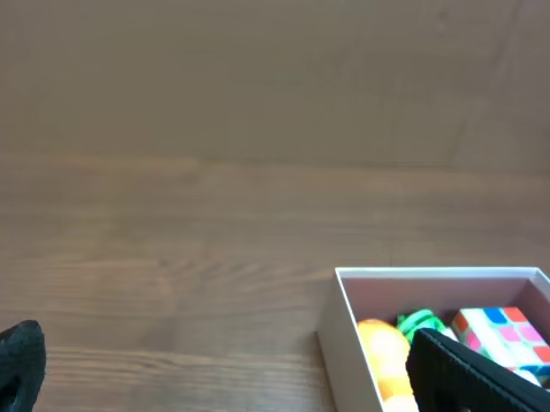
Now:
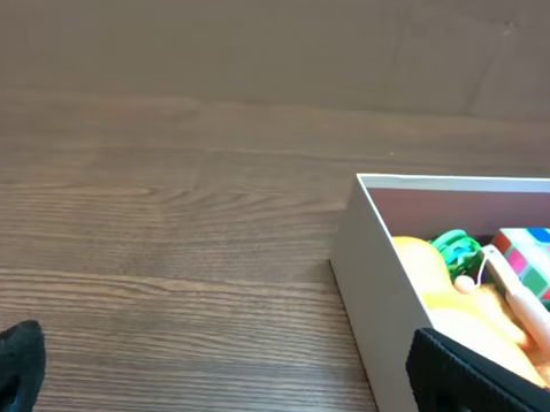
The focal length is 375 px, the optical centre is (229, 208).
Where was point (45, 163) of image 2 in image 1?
[65, 235]
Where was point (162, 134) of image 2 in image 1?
[168, 200]
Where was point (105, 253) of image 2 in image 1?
[122, 329]
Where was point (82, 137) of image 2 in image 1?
[96, 205]
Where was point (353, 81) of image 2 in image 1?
[342, 143]
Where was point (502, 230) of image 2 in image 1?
[461, 311]
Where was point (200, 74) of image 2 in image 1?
[202, 138]
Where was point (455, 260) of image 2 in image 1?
hidden
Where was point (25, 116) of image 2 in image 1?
[44, 183]
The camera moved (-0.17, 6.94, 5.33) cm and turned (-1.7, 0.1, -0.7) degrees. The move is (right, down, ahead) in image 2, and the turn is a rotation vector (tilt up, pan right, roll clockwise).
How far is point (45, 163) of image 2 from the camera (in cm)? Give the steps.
In image 1: (65, 235)
Lens distortion: small
With the camera's turn undone = (65, 235) rotated by (1.7, -0.1, 0.7) degrees = (64, 222)
Parallax in y = 222 - 163 = 59 px
Pixels from centre = 222 - 208 = 14 px
Depth = (focal length * move down - pixels from centre * move ahead) / parallax = (375 * 6.94 - 14 * 5.33) / 59 = (2602.5 - 74.62) / 59 = 2527.88 / 59 = 42.8 cm
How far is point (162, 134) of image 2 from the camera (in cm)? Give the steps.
In image 1: (168, 200)
Lens distortion: small
With the camera's turn undone = (168, 200) rotated by (1.7, -0.1, 0.7) degrees = (167, 188)
Parallax in y = 188 - 134 = 54 px
Pixels from centre = 188 - 208 = -20 px
Depth = (focal length * move down - pixels from centre * move ahead) / parallax = (375 * 6.94 - (-20) * 5.33) / 54 = (2602.5 - (-106.6)) / 54 = 2709.1 / 54 = 50.2 cm
